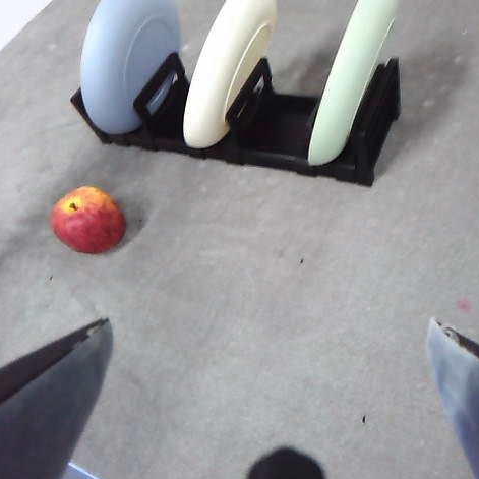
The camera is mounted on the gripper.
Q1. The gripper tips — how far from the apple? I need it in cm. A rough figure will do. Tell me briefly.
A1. The separation between the fingertips and the apple measures 42 cm.

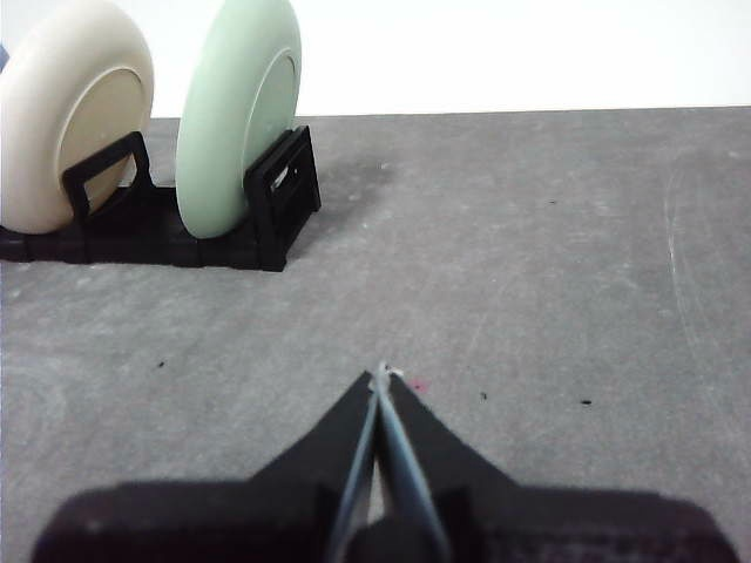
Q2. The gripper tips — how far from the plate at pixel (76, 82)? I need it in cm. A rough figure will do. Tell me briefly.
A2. The separation between the fingertips and the plate at pixel (76, 82) measures 36 cm.

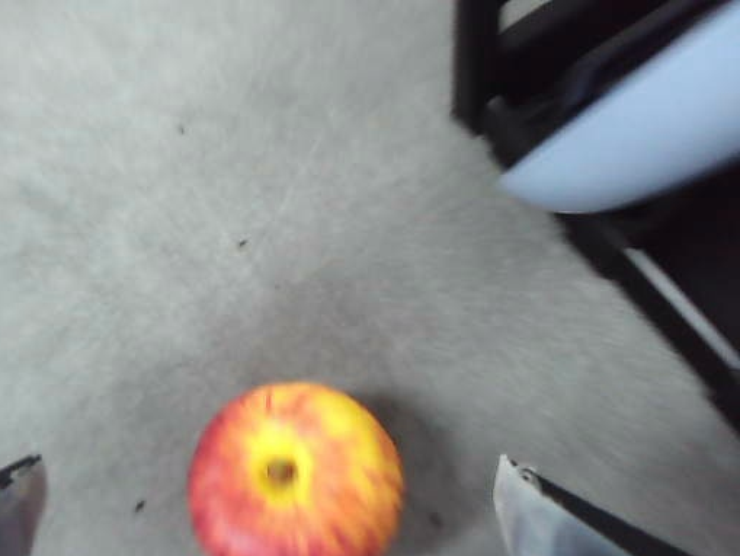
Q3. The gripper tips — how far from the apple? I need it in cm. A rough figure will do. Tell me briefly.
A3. The separation between the fingertips and the apple measures 7 cm.

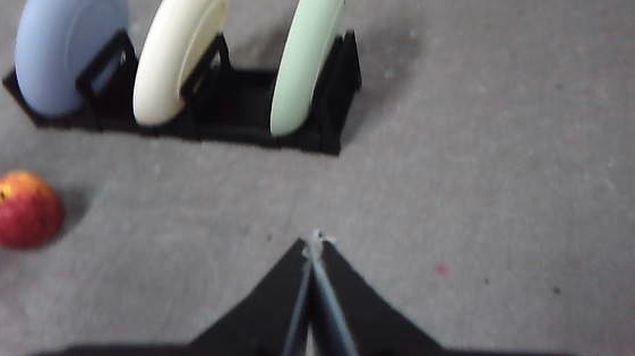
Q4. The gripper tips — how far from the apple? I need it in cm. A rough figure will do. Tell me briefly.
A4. The separation between the fingertips and the apple measures 44 cm.

